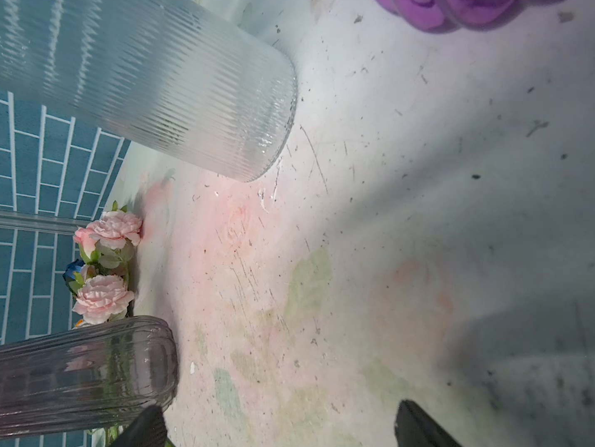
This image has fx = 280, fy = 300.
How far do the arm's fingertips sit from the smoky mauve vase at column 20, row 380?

27.0 cm

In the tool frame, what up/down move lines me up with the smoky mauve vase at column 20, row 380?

down by 11.3 cm

